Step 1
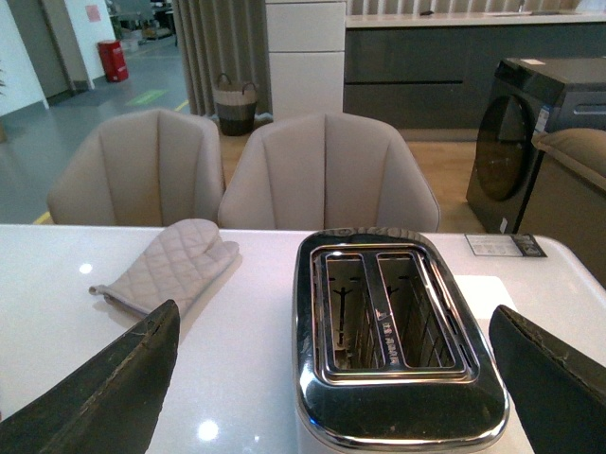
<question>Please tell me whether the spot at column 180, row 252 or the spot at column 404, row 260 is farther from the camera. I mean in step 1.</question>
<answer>the spot at column 180, row 252</answer>
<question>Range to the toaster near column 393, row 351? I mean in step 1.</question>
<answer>0.292 meters</answer>
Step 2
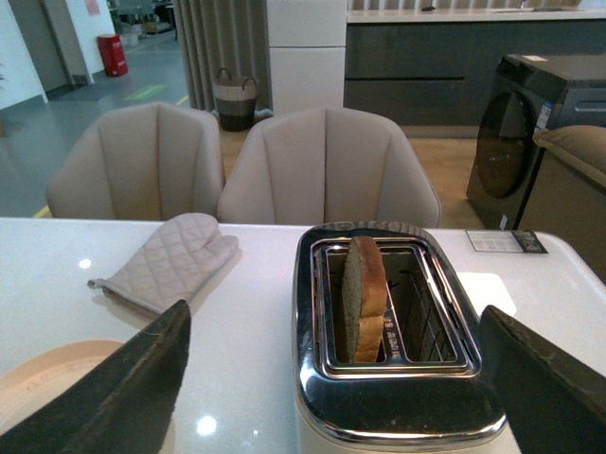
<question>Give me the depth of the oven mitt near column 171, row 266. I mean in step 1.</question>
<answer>0.643 meters</answer>
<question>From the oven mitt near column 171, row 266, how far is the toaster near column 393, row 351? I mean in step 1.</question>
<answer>0.459 meters</answer>
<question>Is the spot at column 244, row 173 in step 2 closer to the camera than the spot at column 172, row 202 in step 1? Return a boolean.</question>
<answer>true</answer>
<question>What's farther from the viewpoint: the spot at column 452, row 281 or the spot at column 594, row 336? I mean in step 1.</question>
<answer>the spot at column 594, row 336</answer>
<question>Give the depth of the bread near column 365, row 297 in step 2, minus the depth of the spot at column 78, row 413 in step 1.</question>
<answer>0.227 meters</answer>
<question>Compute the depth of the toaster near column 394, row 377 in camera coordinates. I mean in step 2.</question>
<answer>0.264 meters</answer>
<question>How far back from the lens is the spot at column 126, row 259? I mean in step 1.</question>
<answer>0.711 meters</answer>
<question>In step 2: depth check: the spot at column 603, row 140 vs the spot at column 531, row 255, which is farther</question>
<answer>the spot at column 603, row 140</answer>
